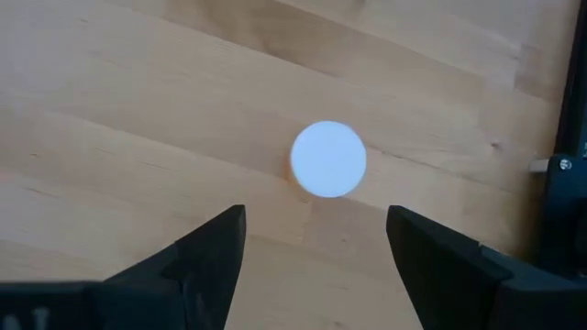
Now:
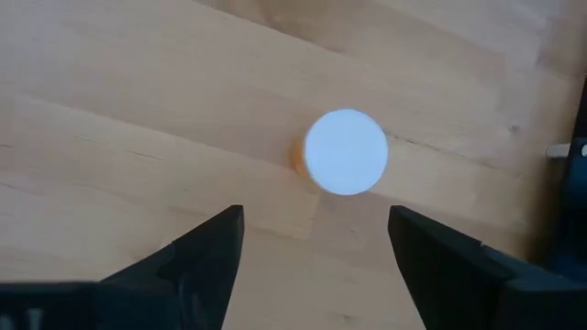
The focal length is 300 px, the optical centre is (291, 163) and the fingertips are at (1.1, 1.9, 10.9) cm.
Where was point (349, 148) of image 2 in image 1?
[331, 156]
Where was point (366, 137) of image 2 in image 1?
[346, 145]
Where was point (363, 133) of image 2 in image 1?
[343, 142]
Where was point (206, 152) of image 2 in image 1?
[206, 163]
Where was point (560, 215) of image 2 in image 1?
[543, 227]
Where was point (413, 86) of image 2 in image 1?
[397, 105]
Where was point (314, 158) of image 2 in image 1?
[299, 163]
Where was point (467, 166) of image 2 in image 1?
[451, 180]
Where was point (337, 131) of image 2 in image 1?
[320, 140]
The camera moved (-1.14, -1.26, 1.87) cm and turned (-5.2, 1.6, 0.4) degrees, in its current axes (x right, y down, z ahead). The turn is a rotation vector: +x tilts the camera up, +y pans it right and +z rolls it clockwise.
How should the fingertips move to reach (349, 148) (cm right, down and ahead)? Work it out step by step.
Same point in image 1: (331, 156)
Lens distortion: small
With the camera's turn undone = (331, 156) rotated by (5.2, -1.6, -0.4) degrees = (323, 128)
Parallax in x = 323 - 349 = -26 px
Pixels from centre = 323 - 291 = 32 px
Depth = (focal length * move right - pixels from centre * move ahead) / parallax = (300 * (-1.14) - 32 * 1.87) / (-26) = (-342 - 59.84) / (-26) = -401.84 / (-26) = 15.5 cm
Right of the camera = (x - centre x) * depth / focal length = (349 - 291) * 15.5 / 300 = 3.0 cm
Down from the camera = (y - centre y) * depth / focal length = (148 - 163) * 15.5 / 300 = -0.8 cm
From the fingertips = (right, down, depth) - fingertips = (3.0, -0.8, 15.5) - (1.1, 1.9, 10.9) = (1.9, -2.7, 4.6) cm
Between the fingers? no
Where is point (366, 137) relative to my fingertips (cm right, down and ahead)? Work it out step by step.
Same point in image 1: (346, 145)
Lens distortion: small
With the camera's turn undone = (346, 145) rotated by (5.2, -1.6, -0.4) degrees = (338, 117)
Parallax in x = 338 - 366 = -28 px
Pixels from centre = 338 - 291 = 47 px
Depth = (focal length * move right - pixels from centre * move ahead) / parallax = (300 * (-1.14) - 47 * 1.87) / (-28) = (-342 - 87.89) / (-28) = -429.89 / (-28) = 15.4 cm
Right of the camera = (x - centre x) * depth / focal length = (366 - 291) * 15.4 / 300 = 3.9 cm
Down from the camera = (y - centre y) * depth / focal length = (137 - 163) * 15.4 / 300 = -1.3 cm
From the fingertips = (right, down, depth) - fingertips = (3.9, -1.3, 15.4) - (1.1, 1.9, 10.9) = (2.8, -3.2, 4.5) cm
Between the fingers? no
